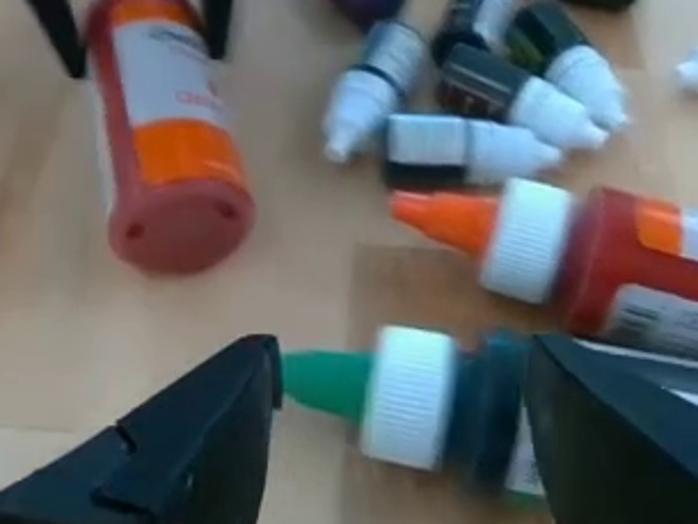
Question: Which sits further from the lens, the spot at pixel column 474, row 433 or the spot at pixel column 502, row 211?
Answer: spot at pixel column 502, row 211

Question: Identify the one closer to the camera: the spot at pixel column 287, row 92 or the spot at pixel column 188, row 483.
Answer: spot at pixel column 188, row 483

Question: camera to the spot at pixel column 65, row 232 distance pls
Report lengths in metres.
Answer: 0.194

